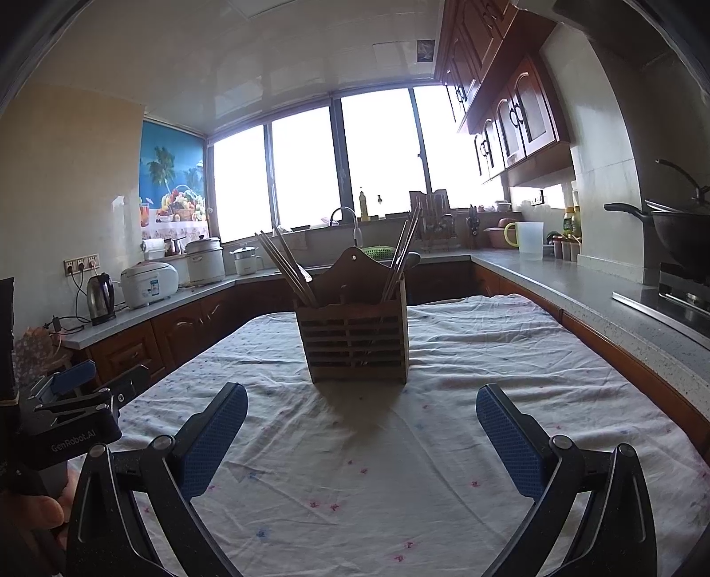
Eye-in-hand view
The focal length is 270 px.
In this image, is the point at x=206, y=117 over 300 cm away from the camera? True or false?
false
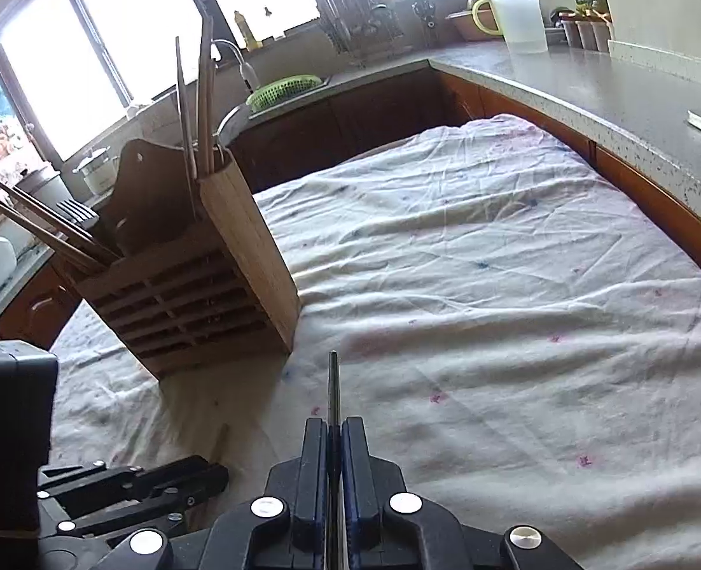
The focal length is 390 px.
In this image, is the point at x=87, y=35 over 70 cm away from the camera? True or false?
true
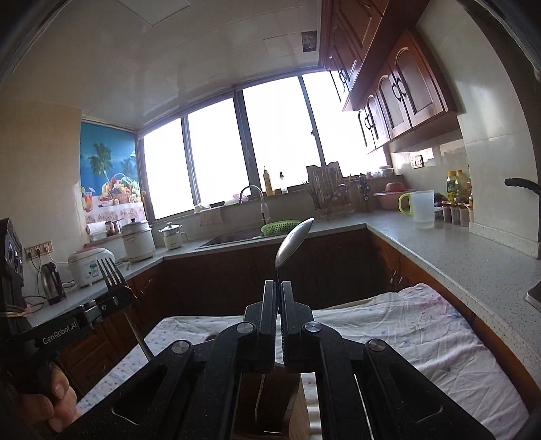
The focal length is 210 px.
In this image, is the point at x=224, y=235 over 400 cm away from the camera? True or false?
false
